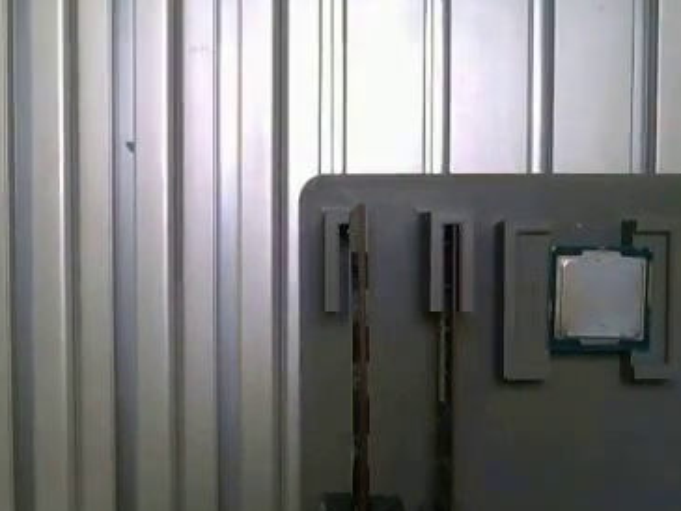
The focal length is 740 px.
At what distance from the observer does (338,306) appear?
271 millimetres

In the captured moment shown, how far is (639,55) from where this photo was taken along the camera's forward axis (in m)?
0.29

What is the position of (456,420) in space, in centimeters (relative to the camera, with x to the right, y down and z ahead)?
(4.3, 6.2, 27.4)

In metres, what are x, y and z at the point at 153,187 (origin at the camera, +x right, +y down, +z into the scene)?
(-0.071, -0.026, 0.277)

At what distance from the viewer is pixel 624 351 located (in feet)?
0.90

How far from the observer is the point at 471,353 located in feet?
0.90

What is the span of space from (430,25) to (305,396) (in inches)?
5.78

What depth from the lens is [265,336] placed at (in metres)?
0.28

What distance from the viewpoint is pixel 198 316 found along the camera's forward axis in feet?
0.91

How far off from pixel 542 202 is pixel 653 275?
0.05m

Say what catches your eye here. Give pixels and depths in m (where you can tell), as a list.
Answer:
- ram (359,377)
- square silver chip (599,299): 0.265 m
- grey parts tray (532,467): 0.276 m

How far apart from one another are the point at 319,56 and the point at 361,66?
0.02 meters

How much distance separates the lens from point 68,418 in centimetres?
27.5

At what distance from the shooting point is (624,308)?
0.871 feet

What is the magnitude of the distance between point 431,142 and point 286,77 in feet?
0.20
